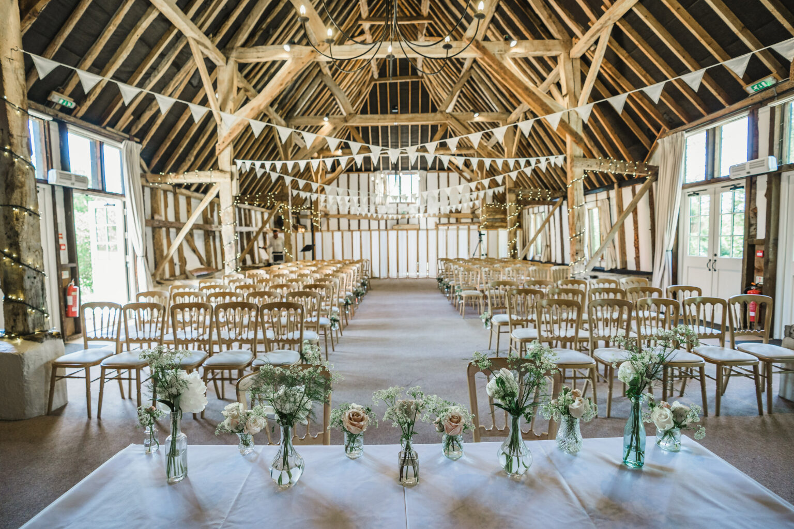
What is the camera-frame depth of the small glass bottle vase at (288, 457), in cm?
164.6
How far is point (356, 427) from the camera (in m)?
1.751
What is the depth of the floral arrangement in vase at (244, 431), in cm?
172.4
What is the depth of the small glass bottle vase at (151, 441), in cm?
187.8
